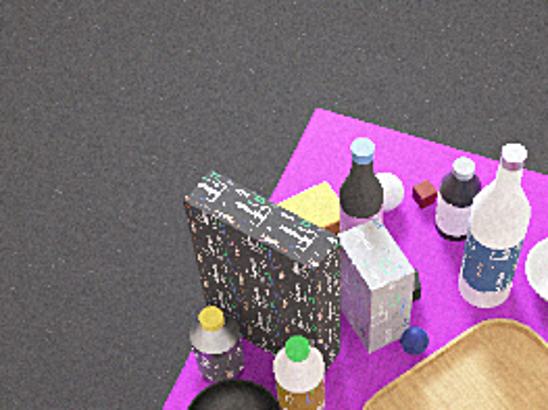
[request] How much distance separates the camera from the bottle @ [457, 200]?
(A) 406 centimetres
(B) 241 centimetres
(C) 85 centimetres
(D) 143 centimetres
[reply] D
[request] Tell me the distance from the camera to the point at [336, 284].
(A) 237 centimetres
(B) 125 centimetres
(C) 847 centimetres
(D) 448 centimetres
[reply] B
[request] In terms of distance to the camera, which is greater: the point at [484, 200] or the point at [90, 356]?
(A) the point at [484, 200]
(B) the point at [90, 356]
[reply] B
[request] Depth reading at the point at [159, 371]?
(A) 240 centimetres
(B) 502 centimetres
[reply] A
